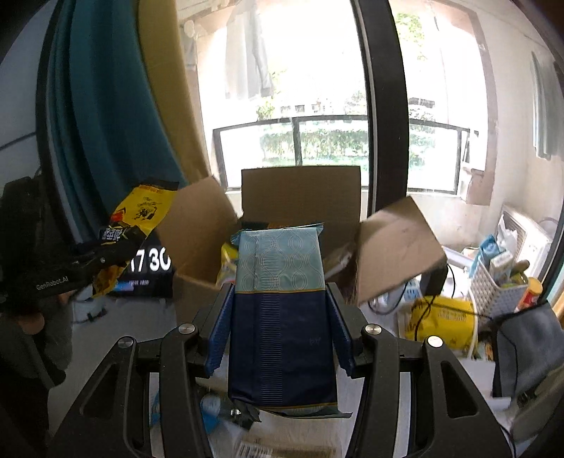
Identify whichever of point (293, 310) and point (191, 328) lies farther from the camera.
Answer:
Point (293, 310)
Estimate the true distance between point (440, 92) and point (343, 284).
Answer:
About 2.13 m
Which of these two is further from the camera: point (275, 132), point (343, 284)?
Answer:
Point (275, 132)
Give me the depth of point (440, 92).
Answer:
About 1.26 m
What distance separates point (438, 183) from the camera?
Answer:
About 1.59 m
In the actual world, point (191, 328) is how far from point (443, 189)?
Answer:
About 2.24 m
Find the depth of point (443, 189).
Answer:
About 1.59 m
